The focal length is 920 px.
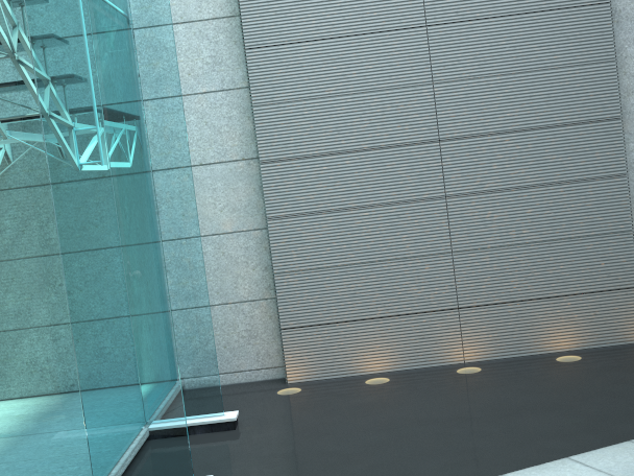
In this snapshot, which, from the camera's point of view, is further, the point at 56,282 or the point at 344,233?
the point at 344,233

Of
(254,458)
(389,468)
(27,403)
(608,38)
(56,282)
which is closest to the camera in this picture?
(27,403)

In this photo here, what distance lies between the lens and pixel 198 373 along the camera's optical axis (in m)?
4.39

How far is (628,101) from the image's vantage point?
5200 mm

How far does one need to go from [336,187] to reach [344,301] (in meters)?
0.63

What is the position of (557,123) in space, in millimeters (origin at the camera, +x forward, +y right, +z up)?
(5038, 1309, 622)

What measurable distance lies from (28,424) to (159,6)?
216 cm

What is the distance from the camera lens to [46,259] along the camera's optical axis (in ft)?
10.6

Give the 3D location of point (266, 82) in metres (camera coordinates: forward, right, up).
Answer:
(5.04, -0.28, 0.84)

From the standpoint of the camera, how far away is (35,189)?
3.22 metres

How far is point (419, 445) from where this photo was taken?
3.78 metres

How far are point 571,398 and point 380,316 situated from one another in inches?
50.0

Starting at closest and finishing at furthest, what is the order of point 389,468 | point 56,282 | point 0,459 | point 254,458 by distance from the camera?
point 0,459
point 56,282
point 389,468
point 254,458

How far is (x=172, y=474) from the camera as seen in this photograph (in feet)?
11.4

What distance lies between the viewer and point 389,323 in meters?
5.13

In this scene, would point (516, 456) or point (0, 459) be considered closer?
point (0, 459)

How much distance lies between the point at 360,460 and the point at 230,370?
1.81 m

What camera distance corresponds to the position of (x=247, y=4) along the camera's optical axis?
502 centimetres

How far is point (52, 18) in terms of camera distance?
11.0ft

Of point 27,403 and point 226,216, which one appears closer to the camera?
point 27,403

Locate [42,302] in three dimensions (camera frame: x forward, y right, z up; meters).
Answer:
(3.14, -0.94, -0.22)

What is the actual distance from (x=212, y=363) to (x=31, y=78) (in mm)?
1666

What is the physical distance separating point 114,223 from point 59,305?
35cm
